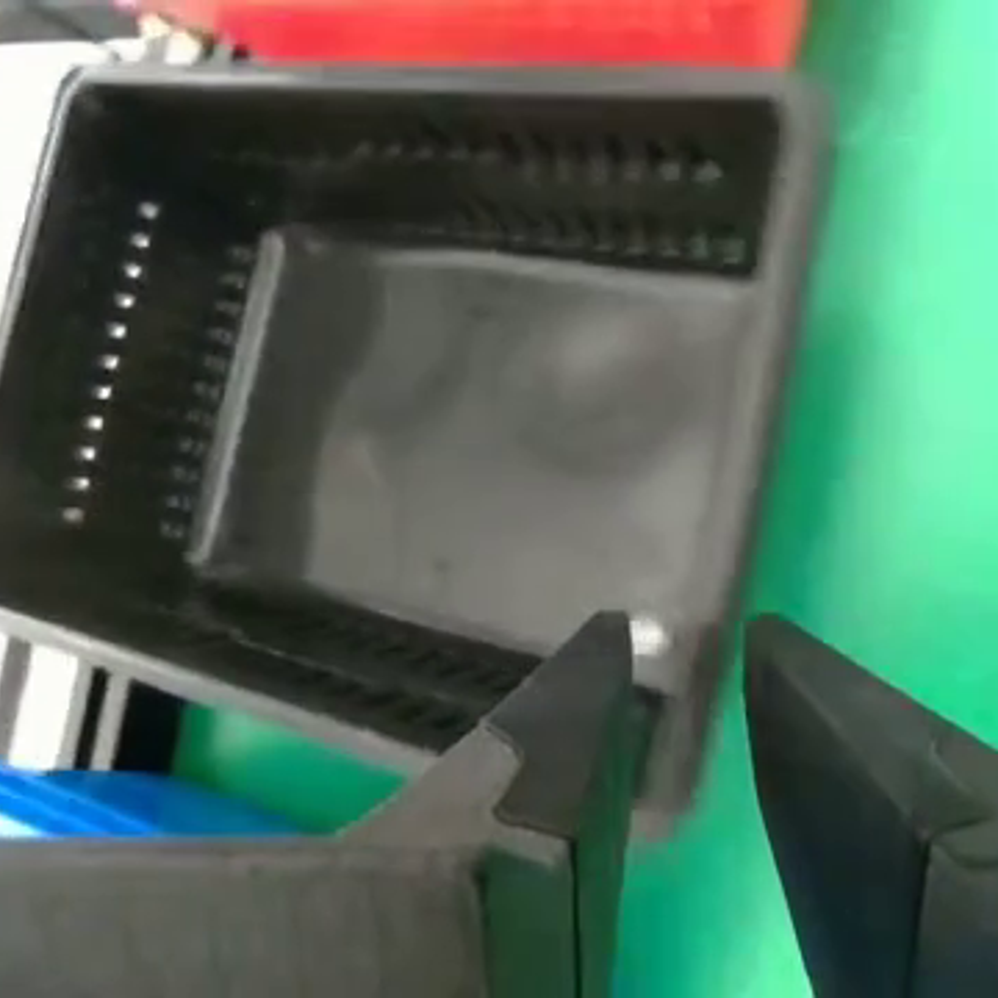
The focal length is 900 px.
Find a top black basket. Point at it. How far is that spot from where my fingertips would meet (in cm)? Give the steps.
Where the fingertips would meet: at (692, 665), depth ≈ 11.0 cm
Top black basket: at (419, 281), depth ≈ 21.7 cm
Ahead = object depth − fingertip depth = 21.7 − 11.0 = 10.7 cm
Right of the fingertips ≈ -5.6 cm
Down from the fingertips ≈ -7.4 cm
Straight-line distance = √(ahead² + right² + down²) = √(10.7² + (-5.6)² + (-7.4)²) = 14.2 cm
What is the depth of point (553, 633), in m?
0.194
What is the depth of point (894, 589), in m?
0.173
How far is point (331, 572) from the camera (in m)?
0.217
